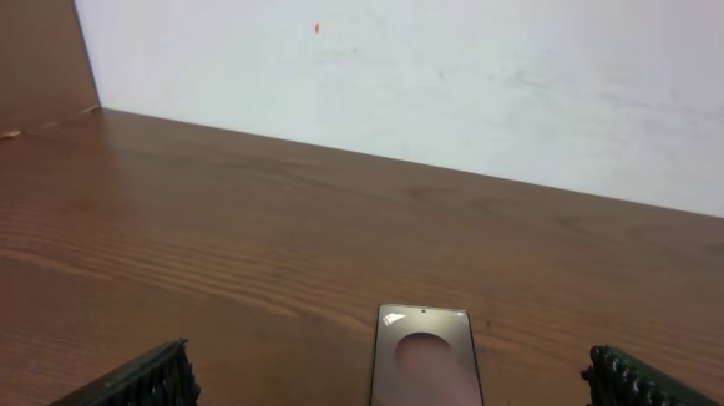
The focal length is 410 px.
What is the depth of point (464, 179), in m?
0.583
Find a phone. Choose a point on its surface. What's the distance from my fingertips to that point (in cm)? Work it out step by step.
Where the fingertips would meet: pixel (396, 368), depth ≈ 9.5 cm
Phone: pixel (426, 394), depth ≈ 28.1 cm
Forward = object depth - fingertip depth = 28.1 - 9.5 = 18.6 cm
Right of the fingertips ≈ 1.9 cm
Down from the fingertips ≈ 8.4 cm
Straight-line distance = √(forward² + right² + down²) = √(18.6² + 1.9² + 8.4²) = 20.5 cm
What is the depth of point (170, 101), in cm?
62.4
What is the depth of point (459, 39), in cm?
52.7
